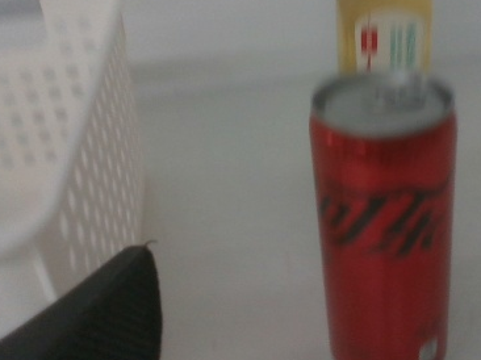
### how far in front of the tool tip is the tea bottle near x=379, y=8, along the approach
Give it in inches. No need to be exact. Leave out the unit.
11

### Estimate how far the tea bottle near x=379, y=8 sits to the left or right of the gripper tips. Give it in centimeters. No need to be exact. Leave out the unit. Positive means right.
3

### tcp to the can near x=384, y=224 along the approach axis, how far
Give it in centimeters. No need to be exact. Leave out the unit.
9

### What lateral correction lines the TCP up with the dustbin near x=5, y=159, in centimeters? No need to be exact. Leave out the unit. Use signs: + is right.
-22

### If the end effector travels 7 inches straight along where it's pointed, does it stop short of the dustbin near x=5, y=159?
Yep.

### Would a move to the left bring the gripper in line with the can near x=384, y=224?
Nope.

